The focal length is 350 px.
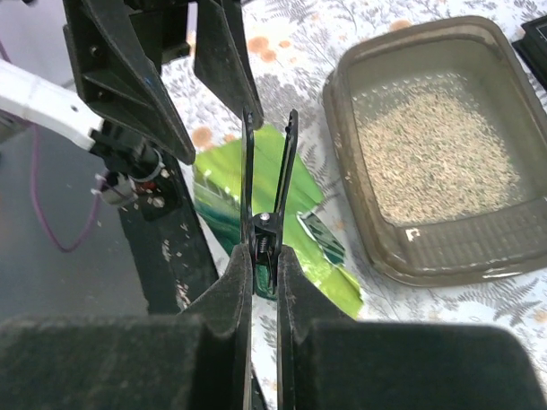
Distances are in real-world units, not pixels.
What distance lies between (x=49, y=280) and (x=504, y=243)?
26.85 inches

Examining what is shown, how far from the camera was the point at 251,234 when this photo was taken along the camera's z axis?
138 millimetres

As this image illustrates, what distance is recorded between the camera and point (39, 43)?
680 mm

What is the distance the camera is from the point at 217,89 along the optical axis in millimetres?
258

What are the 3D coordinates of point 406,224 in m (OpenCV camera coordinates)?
(0.188, 0.028, 0.498)

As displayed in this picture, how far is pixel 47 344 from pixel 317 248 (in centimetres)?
31.1

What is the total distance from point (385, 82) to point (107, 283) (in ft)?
1.842

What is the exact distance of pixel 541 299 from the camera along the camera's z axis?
17.02 inches

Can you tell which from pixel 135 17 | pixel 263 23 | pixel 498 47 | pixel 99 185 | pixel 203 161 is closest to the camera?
pixel 135 17

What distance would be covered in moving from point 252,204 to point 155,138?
0.145 metres

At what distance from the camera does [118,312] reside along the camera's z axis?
1.794ft

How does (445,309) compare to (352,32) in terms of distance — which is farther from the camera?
(352,32)

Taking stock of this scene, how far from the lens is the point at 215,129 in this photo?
2.079 ft

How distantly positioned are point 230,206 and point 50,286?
0.418 m

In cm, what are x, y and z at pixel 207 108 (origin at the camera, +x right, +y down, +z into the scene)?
(-12.3, -18.0, 65.6)

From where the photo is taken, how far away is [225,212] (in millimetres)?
396

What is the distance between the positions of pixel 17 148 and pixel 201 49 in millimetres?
686

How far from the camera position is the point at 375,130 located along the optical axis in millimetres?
559

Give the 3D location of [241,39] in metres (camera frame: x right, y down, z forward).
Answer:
(-0.021, -0.109, 0.232)

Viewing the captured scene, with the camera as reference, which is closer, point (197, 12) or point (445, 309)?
point (197, 12)

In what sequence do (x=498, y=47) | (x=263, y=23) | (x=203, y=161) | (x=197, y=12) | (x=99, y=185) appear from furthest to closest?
(x=263, y=23) > (x=99, y=185) > (x=498, y=47) > (x=203, y=161) > (x=197, y=12)

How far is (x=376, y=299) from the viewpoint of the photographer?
1.554ft

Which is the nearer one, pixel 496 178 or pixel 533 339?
pixel 533 339
